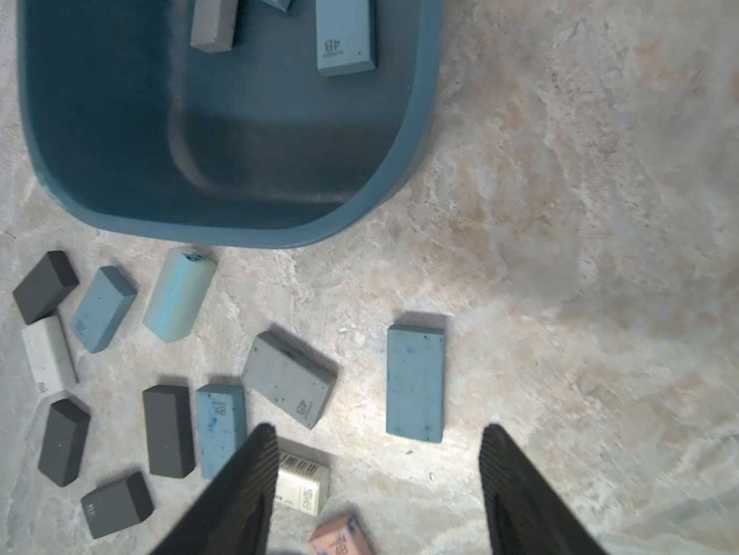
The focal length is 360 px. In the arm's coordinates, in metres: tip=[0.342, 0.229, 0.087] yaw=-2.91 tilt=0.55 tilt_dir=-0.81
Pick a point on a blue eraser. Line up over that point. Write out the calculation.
Blue eraser: at (416, 382)
Spot straight below the gripper: (428, 363)
Error right in the picture ~ -0.005 m
Error up in the picture ~ -0.008 m
Picture right, in the arm's axes = (cos(yaw), sin(yaw)) = (cos(-2.91), sin(-2.91)) = (-0.973, -0.230)
Picture up, in the arm's axes = (-sin(yaw), cos(yaw)) = (0.230, -0.973)
Move = error right * picture right + error up * picture up = -0.005 * (-0.973, -0.230) + (-0.008) * (0.230, -0.973) = (0.003, 0.009) m
Goal = tip + move = (0.342, 0.229) + (0.003, 0.009) = (0.345, 0.238) m
Distance to move = sqrt(0.003**2 + 0.009**2) = 0.009 m
Lined up before moving (within 0.02 m)? 0.009 < 0.02, so yes
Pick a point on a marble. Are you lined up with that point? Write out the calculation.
Marble: at (617, 249)
Spot straight below the gripper: (428, 363)
Error right in the picture ~ 0.073 m
Error up in the picture ~ 0.047 m
Picture right, in the arm's axes = (cos(yaw), sin(yaw)) = (cos(-2.91), sin(-2.91)) = (-0.973, -0.230)
Picture up, in the arm's axes = (-sin(yaw), cos(yaw)) = (0.230, -0.973)
Move = error right * picture right + error up * picture up = 0.073 * (-0.973, -0.230) + 0.047 * (0.230, -0.973) = (-0.060, -0.063) m
Goal = tip + move = (0.342, 0.229) + (-0.060, -0.063) = (0.282, 0.166) m
Distance to move = sqrt((-0.060)**2 + (-0.063)**2) = 0.087 m
Lined up (within 0.02 m)? 0.087 >= 0.02, so no
